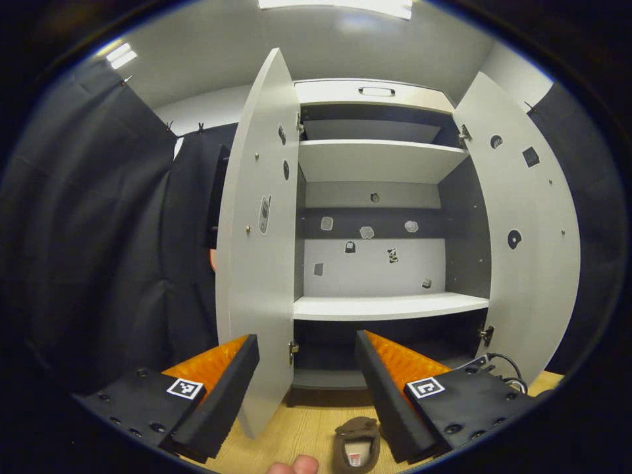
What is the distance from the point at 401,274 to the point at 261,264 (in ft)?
2.019

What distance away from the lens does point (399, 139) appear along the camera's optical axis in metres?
0.684

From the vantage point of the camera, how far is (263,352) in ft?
0.772

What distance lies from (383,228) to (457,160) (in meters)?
0.387

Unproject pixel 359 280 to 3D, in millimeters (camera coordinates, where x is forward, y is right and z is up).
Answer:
(743, 159, -181)

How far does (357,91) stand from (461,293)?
780 millimetres

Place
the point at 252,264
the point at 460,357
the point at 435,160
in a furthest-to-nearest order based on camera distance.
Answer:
the point at 435,160 > the point at 460,357 > the point at 252,264

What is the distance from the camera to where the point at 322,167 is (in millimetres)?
671

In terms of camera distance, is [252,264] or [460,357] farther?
[460,357]

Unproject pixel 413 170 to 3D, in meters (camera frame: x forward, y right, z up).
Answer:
(0.633, 0.333, 0.256)

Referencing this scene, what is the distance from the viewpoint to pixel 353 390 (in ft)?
1.132

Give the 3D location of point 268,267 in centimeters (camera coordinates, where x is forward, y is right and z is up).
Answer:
(28.6, -6.6, -4.9)

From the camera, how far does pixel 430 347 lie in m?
0.502

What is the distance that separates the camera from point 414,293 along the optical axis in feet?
2.321

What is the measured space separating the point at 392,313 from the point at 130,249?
3.223ft

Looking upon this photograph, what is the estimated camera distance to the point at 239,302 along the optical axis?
0.617 feet

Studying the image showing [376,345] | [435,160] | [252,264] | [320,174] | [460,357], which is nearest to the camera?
[376,345]

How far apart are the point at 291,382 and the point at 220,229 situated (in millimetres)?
427

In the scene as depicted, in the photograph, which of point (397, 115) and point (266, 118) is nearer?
point (266, 118)

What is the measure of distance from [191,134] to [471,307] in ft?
5.322

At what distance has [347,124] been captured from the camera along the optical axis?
0.628 metres

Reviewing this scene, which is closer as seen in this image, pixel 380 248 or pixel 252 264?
pixel 252 264

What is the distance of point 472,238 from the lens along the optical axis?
19.00 inches
